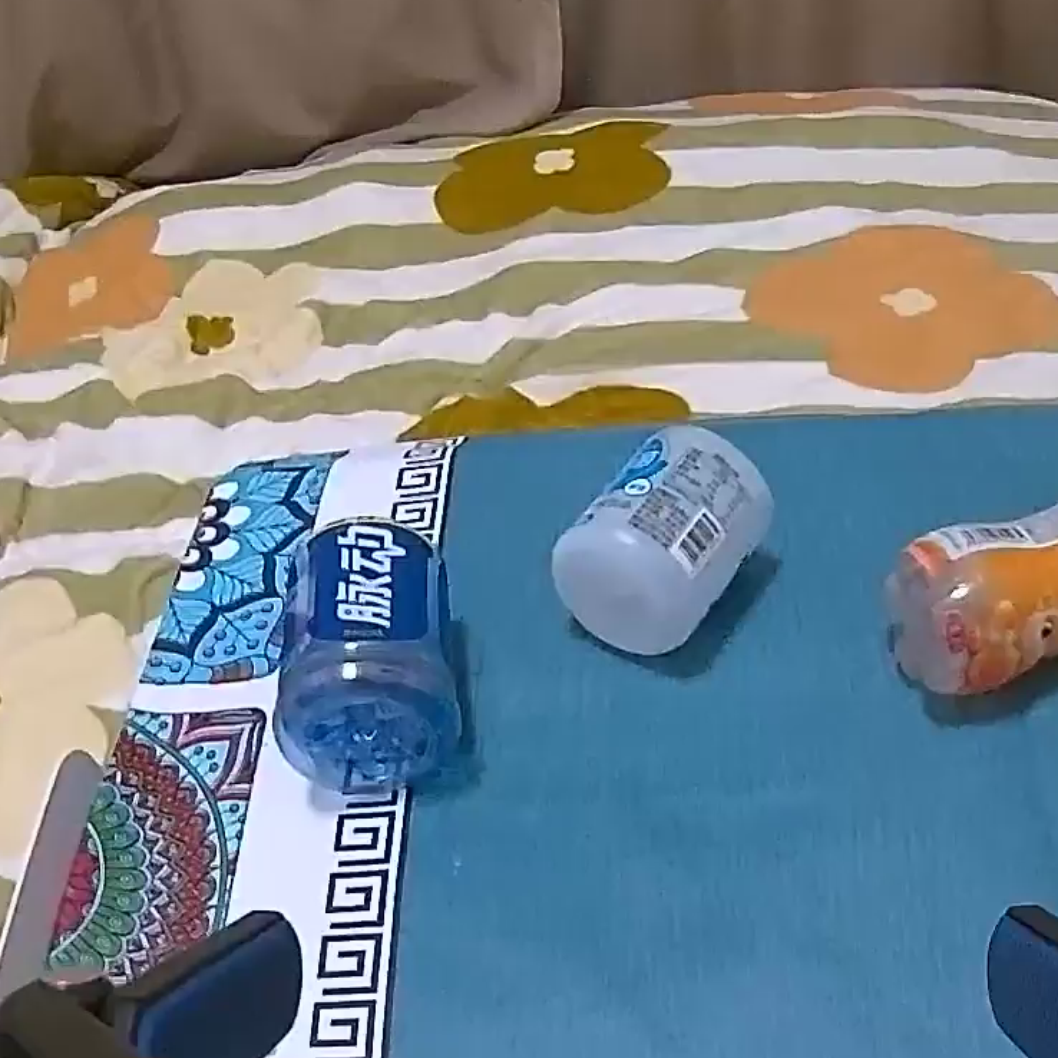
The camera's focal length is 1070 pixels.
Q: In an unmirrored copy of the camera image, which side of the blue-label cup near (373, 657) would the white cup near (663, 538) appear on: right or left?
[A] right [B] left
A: [A]
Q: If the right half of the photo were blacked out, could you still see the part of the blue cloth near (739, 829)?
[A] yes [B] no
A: [B]
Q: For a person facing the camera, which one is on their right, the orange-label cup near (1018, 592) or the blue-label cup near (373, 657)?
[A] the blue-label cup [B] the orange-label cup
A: [A]
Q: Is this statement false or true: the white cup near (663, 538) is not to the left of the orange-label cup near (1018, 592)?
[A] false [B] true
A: [A]
